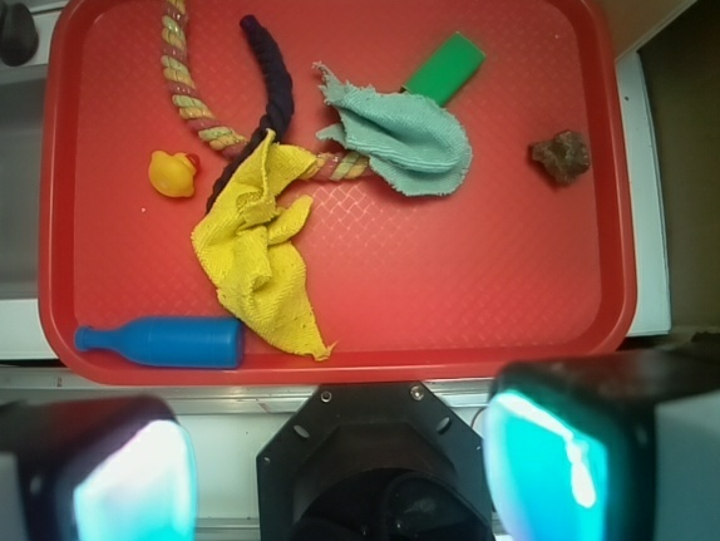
Operator: is the rock at (563, 156) closer than 40 centimetres to the camera
Return a boolean.
Robot: true
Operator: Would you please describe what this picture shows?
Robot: A red tray holds a blue bottle-shaped object, yellow and teal cloths, a multicolored rope, a dark twisted cord, a toy duck, a green block and a brown rock-like lump, with parts of a robot gripper in the foreground.
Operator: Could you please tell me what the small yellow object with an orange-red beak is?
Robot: A rubber duck.
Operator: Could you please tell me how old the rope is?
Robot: I'm afraid I can't tell the rope's age from a photo.
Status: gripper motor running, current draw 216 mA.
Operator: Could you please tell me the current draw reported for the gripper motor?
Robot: 216 mA.
